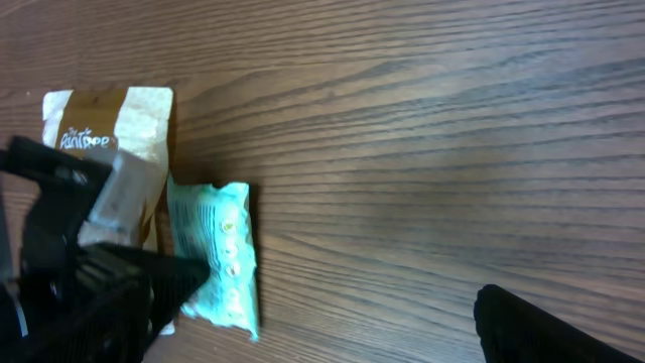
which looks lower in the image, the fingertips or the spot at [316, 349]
The spot at [316, 349].

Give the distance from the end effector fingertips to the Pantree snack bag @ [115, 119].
Around 10 inches.

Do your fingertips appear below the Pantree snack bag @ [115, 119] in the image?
Yes.

